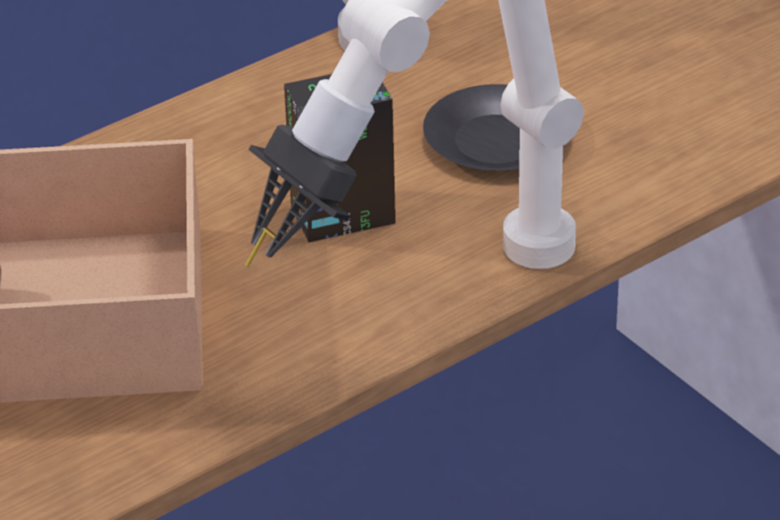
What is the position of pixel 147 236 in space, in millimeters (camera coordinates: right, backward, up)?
(-260, -2665, 26)

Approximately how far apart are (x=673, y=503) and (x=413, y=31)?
1.262 m

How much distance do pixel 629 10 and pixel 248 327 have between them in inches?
28.41

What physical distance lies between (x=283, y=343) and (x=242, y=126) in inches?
15.07

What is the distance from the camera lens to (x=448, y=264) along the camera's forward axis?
2.622 meters

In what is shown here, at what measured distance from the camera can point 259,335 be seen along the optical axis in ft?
8.326

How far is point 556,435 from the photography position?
3493 millimetres

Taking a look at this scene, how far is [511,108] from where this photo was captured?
251.9 cm

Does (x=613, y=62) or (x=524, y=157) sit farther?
(x=613, y=62)

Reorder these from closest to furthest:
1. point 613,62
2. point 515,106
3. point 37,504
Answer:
1. point 37,504
2. point 515,106
3. point 613,62

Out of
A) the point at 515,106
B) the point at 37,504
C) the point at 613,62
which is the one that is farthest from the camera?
the point at 613,62

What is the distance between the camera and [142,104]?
13.586ft

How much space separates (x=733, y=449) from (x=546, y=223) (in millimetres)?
974

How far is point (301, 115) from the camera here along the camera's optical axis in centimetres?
233.8

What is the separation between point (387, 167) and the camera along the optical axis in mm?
2627

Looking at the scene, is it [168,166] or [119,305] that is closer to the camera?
[119,305]

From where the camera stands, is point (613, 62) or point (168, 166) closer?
point (168, 166)

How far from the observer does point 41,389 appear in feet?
8.071

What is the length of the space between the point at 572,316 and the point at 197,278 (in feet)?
4.155

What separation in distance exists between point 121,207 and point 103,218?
0.024 meters

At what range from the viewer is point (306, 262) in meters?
2.630

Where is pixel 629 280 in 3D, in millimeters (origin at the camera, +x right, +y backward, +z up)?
(345, -3589, -30)

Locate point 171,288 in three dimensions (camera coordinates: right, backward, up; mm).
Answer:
(-228, -2595, -30)
